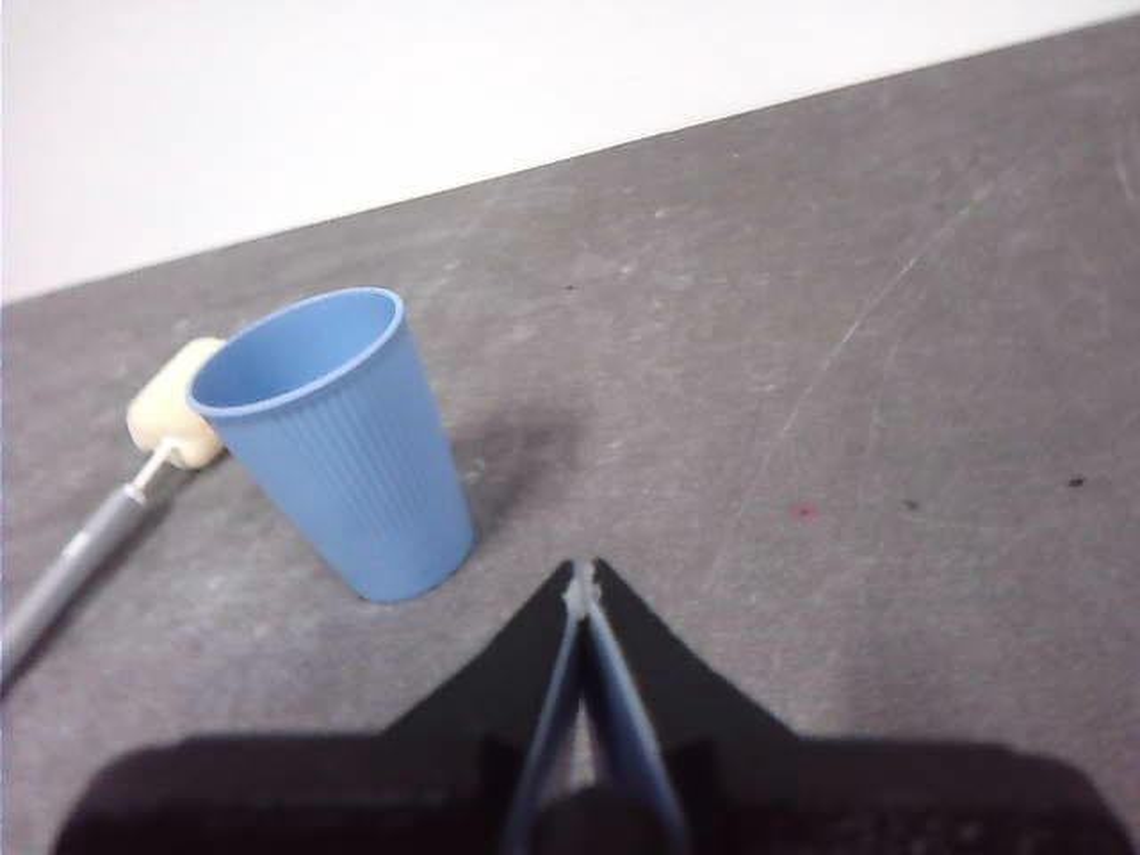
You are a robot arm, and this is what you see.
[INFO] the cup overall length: 0.124 m
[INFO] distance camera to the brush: 0.422 m
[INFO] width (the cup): 0.070 m
